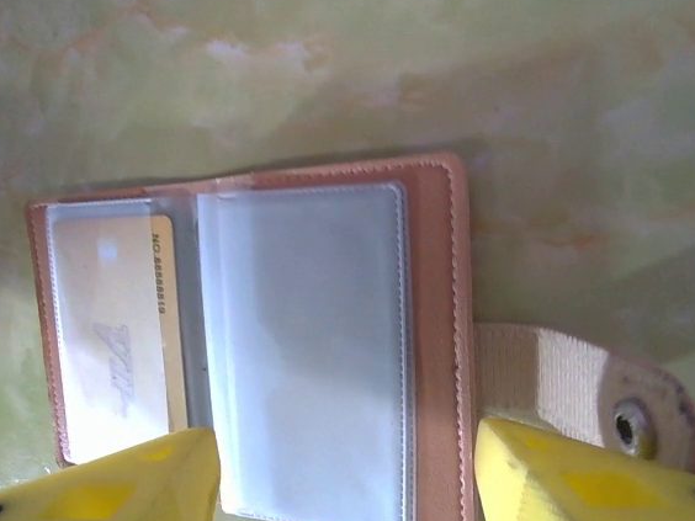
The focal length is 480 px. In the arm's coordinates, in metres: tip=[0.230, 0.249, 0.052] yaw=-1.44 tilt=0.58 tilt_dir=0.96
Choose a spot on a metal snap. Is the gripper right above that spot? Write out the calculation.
Metal snap: pixel (629, 424)
Spot straight below the gripper: (405, 389)
Error right in the picture ≈ 0.050 m
Error up in the picture ≈ -0.004 m
Picture right, in the arm's axes = (cos(yaw), sin(yaw)) = (cos(-1.44), sin(-1.44)) = (0.130, -0.991)
Picture up, in the arm's axes = (-sin(yaw), cos(yaw)) = (0.991, 0.130)
Move = error right × picture right + error up × picture up = 0.050 × (0.130, -0.991) + (-0.004) × (0.991, 0.130) = (0.003, -0.050) m
Goal = tip + move = (0.230, 0.249) + (0.003, -0.050) = (0.233, 0.199) m
Length of the move = √(0.003² + (-0.050)²) = 0.050 m
Lined up (within 0.02 m)? 0.050 ≥ 0.02, so no
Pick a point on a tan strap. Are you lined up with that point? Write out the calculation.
Tan strap: pixel (581, 382)
Spot straight below the gripper: (405, 389)
Error right in the picture ≈ 0.041 m
Error up in the picture ≈ 0.005 m
Picture right, in the arm's axes = (cos(yaw), sin(yaw)) = (cos(-1.44), sin(-1.44)) = (0.130, -0.991)
Picture up, in the arm's axes = (-sin(yaw), cos(yaw)) = (0.991, 0.130)
Move = error right × picture right + error up × picture up = 0.041 × (0.130, -0.991) + 0.005 × (0.991, 0.130) = (0.010, -0.040) m
Goal = tip + move = (0.230, 0.249) + (0.010, -0.040) = (0.240, 0.209) m
Length of the move = √(0.010² + (-0.040)²) = 0.041 m
Lined up (within 0.02 m)? 0.041 ≥ 0.02, so no
